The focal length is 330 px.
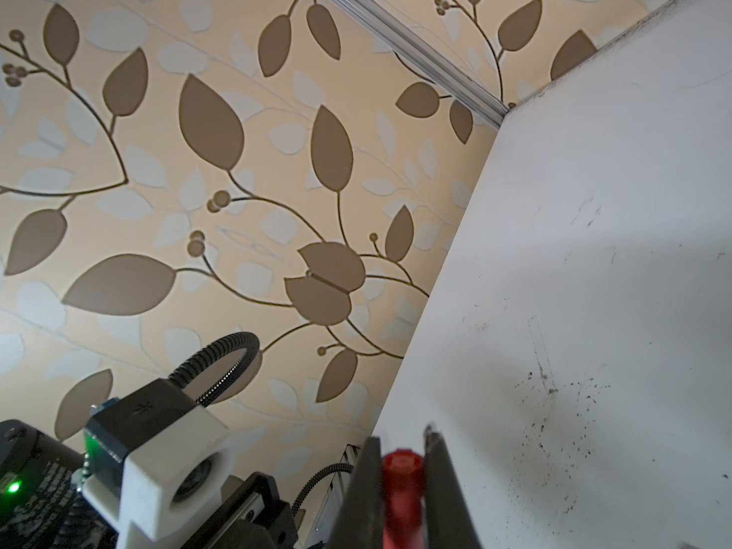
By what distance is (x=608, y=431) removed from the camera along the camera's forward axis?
0.764 feet

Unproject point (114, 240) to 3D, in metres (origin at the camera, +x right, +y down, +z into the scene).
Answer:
(-0.402, -0.053, 0.590)

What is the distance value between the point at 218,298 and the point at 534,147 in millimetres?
586

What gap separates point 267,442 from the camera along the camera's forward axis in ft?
2.150

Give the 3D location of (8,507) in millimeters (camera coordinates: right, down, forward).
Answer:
(-158, 97, 172)

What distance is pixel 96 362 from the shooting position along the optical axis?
1.947 ft

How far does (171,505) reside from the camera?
0.449ft

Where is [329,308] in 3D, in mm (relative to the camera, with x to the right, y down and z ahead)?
(-65, 60, 668)

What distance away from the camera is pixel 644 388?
22.0cm

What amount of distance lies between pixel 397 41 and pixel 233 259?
0.508 metres

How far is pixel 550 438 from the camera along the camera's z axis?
0.907 feet

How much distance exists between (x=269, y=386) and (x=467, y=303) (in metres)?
0.397

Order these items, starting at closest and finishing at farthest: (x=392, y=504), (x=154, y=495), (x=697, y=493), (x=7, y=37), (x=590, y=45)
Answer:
1. (x=392, y=504)
2. (x=154, y=495)
3. (x=697, y=493)
4. (x=590, y=45)
5. (x=7, y=37)

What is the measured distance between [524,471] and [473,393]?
0.113 m

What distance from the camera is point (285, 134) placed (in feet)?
2.088

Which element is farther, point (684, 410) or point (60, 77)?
point (60, 77)

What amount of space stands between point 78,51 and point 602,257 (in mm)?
790

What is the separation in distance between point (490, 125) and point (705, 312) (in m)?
0.628

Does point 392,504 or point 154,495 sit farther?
point 154,495

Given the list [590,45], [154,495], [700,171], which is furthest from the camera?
[590,45]

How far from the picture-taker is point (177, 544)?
175 mm

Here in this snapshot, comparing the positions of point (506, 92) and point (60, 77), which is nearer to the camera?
point (60, 77)

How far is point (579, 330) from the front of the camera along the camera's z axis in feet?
0.950
